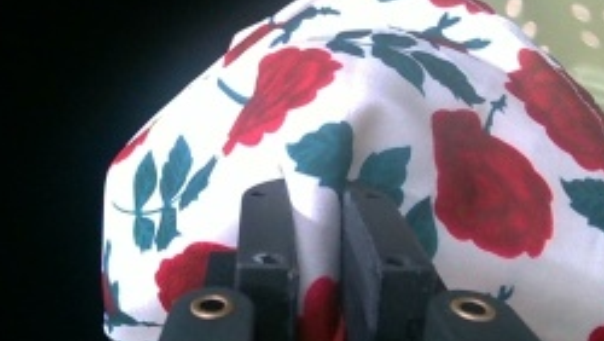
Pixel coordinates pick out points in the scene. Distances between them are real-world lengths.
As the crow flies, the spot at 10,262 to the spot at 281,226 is 93.1 centimeters.
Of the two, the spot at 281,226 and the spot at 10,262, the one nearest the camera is the spot at 281,226.
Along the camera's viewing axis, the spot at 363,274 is 8.1 centimeters out.
